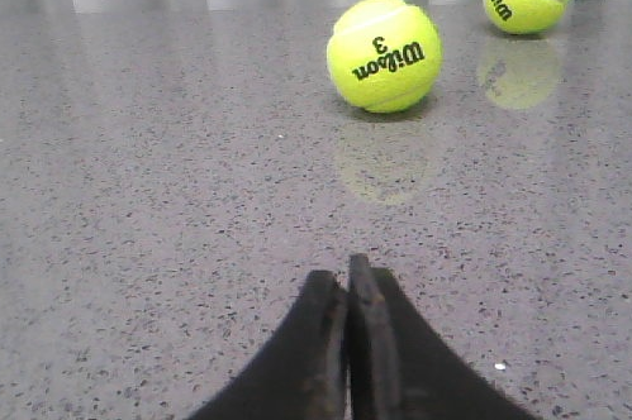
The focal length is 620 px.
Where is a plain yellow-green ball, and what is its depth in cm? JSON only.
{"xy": [385, 52], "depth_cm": 34.1}
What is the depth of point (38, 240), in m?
0.270
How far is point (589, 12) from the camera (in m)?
0.566
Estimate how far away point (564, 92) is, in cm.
39.3
